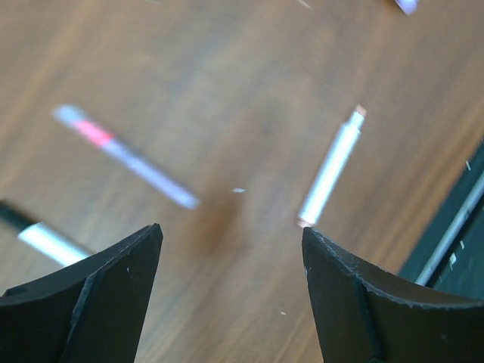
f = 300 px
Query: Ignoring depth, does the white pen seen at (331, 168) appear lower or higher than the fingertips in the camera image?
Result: Higher
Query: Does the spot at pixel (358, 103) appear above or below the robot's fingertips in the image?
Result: Above
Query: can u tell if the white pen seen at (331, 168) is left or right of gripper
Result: Right
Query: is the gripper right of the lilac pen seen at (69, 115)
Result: Yes
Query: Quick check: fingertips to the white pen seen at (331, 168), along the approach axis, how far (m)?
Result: Approximately 0.094 metres
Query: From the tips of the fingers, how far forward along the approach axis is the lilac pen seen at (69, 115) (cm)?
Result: Approximately 10.1 centimetres
